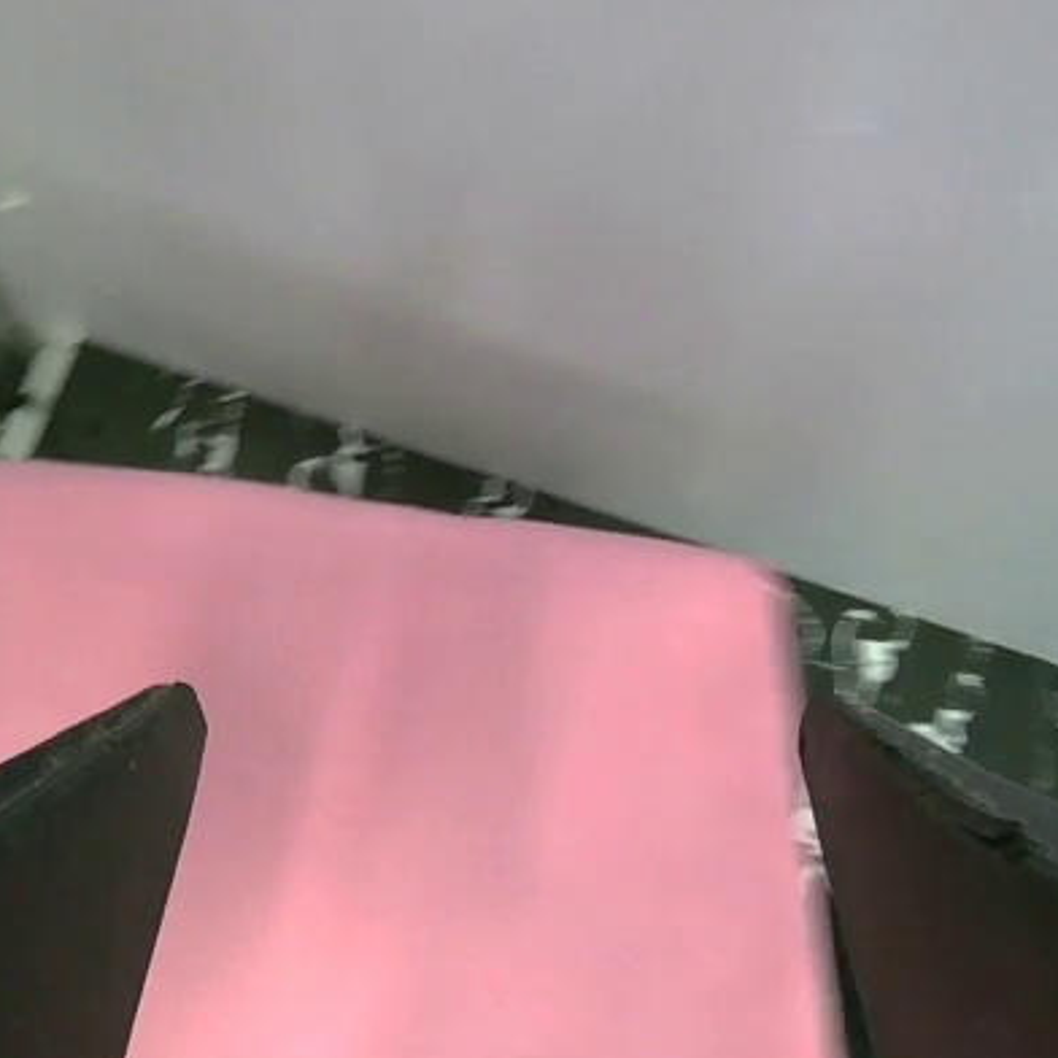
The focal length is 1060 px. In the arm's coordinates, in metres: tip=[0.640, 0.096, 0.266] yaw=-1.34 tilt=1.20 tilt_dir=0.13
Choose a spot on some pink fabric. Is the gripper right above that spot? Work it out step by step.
Pink fabric: at (489, 972)
Going straight down, the gripper lands at: (395, 813)
Gap right in the picture: about 0.025 m
Gap up in the picture: about -0.036 m
Picture right, in the arm's axes = (cos(yaw), sin(yaw)) = (cos(-1.34), sin(-1.34)) = (0.229, -0.973)
Picture up, in the arm's axes = (-sin(yaw), cos(yaw)) = (0.973, 0.229)
Move = gap right * picture right + gap up * picture up = 0.025 * (0.229, -0.973) + (-0.036) * (0.973, 0.229) = (-0.029, -0.033) m
Goal = tip + move = (0.640, 0.096) + (-0.029, -0.033) = (0.611, 0.063) m
Length of the move = sqrt((-0.029)^2 + (-0.033)^2) = 0.044 m
Lined up (within 0.02 m)? 0.044 >= 0.02, so no
